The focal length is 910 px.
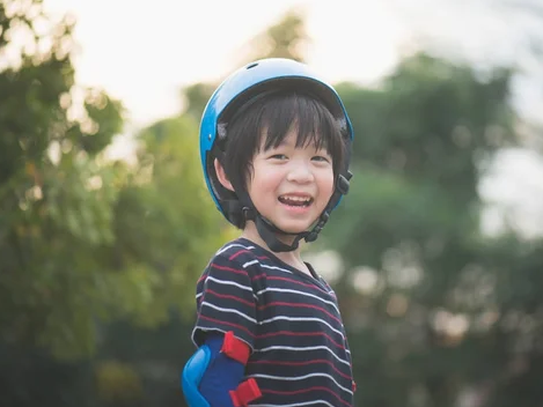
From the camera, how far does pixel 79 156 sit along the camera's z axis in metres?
9.25

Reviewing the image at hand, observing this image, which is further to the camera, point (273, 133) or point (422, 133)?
point (422, 133)

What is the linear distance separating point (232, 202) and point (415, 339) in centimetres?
2612

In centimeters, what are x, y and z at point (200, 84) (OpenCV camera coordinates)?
(-287, -483, 3717)

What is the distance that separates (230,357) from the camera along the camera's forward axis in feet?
9.39

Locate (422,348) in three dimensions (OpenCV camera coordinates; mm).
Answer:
(4505, 4350, 27111)

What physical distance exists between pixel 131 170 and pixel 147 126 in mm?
6014

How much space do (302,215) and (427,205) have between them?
2684cm

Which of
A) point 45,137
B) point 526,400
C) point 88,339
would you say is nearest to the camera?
point 45,137

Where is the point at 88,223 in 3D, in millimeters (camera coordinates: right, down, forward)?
(-1765, 196, 8845)

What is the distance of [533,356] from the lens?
24.6 meters

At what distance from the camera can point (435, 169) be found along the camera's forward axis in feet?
105

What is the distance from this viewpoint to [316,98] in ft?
11.0

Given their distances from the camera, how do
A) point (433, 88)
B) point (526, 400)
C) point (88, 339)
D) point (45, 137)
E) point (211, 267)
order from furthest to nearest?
point (433, 88)
point (526, 400)
point (88, 339)
point (45, 137)
point (211, 267)

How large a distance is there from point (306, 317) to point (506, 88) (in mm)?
28017

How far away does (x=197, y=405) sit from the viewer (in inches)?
114

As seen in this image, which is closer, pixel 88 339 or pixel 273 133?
pixel 273 133

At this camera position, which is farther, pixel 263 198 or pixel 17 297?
pixel 17 297

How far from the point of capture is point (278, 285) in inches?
120

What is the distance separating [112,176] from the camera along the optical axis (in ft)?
31.6

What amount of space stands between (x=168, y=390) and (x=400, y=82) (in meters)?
13.9

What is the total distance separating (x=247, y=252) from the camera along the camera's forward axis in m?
3.07

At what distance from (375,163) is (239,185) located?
1167 inches
